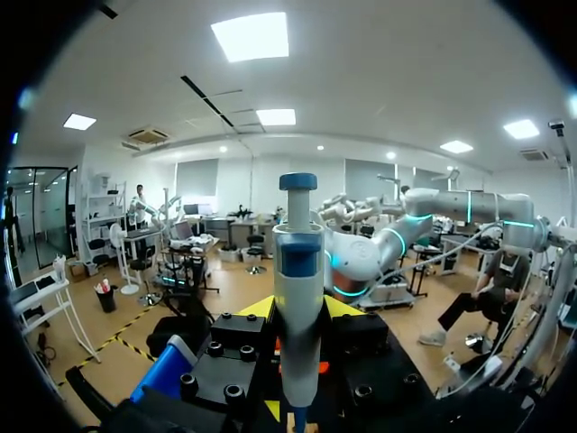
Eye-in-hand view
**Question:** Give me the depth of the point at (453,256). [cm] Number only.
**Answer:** 316.1

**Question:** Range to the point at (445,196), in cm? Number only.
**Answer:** 48.0

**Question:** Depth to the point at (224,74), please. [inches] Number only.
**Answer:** 57.5

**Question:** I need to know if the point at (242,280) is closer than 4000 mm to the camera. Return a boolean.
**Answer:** True

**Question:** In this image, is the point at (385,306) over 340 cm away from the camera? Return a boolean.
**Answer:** False

